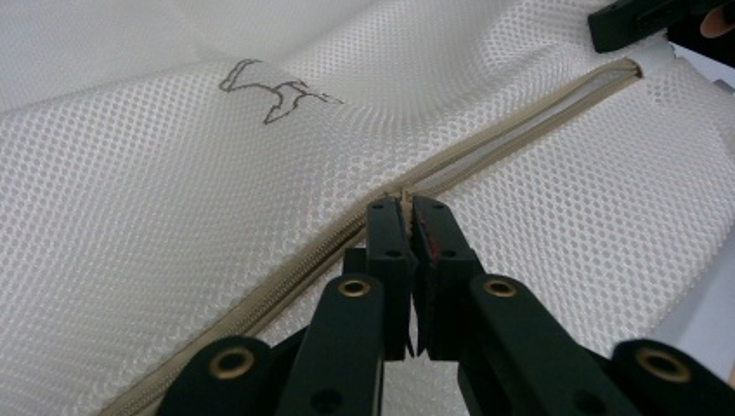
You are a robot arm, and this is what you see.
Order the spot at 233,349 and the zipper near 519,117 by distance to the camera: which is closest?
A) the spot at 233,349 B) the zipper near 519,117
A
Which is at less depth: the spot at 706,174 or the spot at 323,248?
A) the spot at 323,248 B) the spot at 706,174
A
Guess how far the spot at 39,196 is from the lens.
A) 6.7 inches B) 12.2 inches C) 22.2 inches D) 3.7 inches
A
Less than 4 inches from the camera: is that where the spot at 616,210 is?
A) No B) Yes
A
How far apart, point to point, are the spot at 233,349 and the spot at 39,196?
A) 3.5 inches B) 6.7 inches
B
